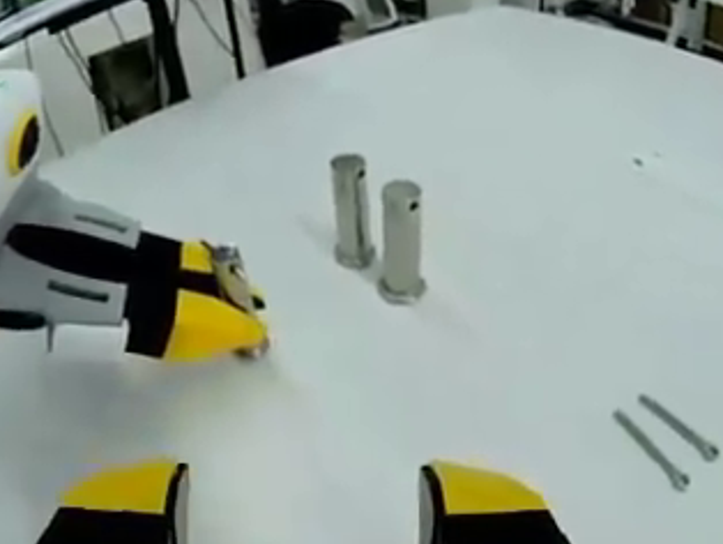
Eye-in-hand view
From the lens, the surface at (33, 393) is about 22 centimeters away.
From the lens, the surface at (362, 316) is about 26 centimeters away.
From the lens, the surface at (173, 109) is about 53 centimeters away.
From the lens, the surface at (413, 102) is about 49 centimeters away.
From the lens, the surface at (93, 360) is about 24 centimeters away.
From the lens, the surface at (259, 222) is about 33 centimeters away.
